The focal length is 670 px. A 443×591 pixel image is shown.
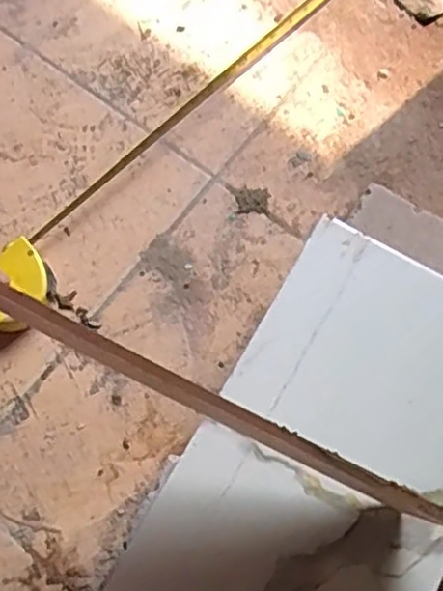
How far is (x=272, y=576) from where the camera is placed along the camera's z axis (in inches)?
20.54

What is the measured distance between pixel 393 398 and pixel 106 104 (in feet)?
1.440

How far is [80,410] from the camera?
636mm

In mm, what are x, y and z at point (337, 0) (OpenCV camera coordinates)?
(136, -349, 792)

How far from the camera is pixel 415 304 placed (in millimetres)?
603

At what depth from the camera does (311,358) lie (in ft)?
1.894

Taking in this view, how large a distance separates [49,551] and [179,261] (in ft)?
0.985

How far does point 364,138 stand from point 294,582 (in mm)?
463

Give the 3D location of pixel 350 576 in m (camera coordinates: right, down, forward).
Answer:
(0.098, 0.213, 0.525)

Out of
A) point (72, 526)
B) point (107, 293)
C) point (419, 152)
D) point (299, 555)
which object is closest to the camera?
point (299, 555)

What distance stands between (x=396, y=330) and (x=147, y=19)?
46.5cm

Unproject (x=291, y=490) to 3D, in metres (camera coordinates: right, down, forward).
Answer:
(0.055, 0.154, 0.541)

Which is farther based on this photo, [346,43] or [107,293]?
[346,43]

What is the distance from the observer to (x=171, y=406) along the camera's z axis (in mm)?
640

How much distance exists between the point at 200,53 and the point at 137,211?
0.210m

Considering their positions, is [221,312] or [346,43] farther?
[346,43]

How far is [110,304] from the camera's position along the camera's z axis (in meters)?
0.671

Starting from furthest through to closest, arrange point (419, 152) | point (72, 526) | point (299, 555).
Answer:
point (419, 152) → point (72, 526) → point (299, 555)

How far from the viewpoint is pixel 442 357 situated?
1.931 feet

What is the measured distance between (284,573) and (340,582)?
43 mm

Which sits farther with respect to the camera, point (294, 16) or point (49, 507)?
point (294, 16)

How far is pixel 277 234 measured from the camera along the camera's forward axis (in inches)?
27.72

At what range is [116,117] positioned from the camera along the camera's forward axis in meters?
0.737
